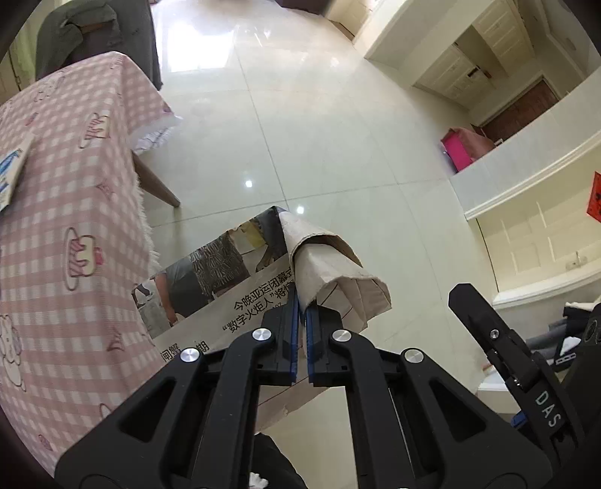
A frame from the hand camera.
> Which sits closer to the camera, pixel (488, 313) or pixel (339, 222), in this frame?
Closer: pixel (488, 313)
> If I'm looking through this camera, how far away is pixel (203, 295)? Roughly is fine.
It's about 114 millimetres away.
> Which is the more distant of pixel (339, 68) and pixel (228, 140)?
Pixel (339, 68) is farther.
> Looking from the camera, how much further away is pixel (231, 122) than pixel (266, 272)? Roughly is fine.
Pixel (231, 122) sits 953 millimetres further back.
